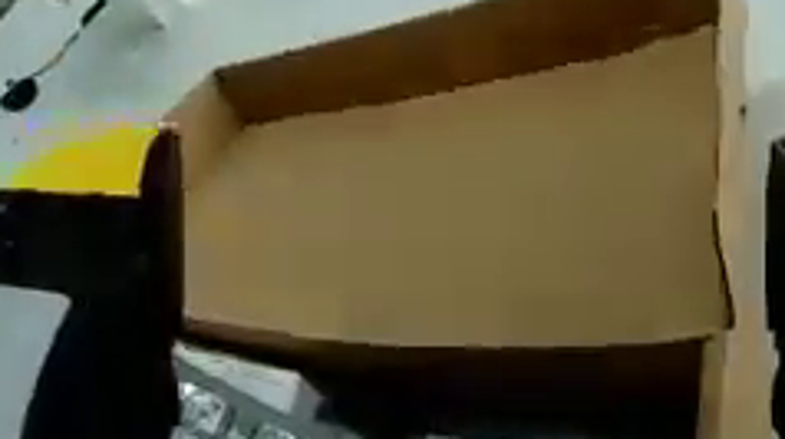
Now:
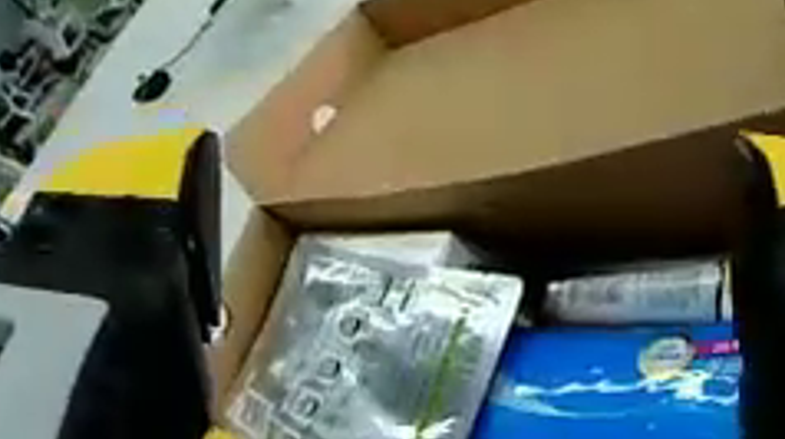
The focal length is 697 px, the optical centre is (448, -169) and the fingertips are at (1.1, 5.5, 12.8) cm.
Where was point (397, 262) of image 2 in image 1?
[242, 393]
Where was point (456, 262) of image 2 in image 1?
[305, 410]
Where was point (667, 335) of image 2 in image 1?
out of view
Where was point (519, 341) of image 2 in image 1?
out of view
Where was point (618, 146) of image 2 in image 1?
[495, 343]
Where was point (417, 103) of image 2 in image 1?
[275, 201]
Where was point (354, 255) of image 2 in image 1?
[195, 371]
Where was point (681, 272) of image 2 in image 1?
out of view
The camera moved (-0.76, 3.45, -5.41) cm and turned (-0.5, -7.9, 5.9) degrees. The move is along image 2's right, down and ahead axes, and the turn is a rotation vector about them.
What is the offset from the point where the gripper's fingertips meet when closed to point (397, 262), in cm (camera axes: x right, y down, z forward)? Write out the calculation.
In image 1: (242, 393)
Lens distortion: too large to triangulate
Depth by eye ≈ 25.8 cm
Right of the camera ≈ -2.2 cm
Down from the camera ≈ 18.5 cm
Offset = (right, down, depth) - fingertips = (-2.2, 18.5, 25.8) - (1.1, 5.5, 12.8) = (-3.3, 13.0, 13.0) cm
Between the fingers? no
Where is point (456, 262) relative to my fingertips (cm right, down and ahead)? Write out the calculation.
In image 1: (305, 410)
Lens distortion: too large to triangulate
Depth by eye ≈ 24.8 cm
Right of the camera ≈ 0.3 cm
Down from the camera ≈ 17.8 cm
Offset = (right, down, depth) - fingertips = (0.3, 17.8, 24.8) - (1.1, 5.5, 12.8) = (-0.8, 12.3, 12.0) cm
Between the fingers? no
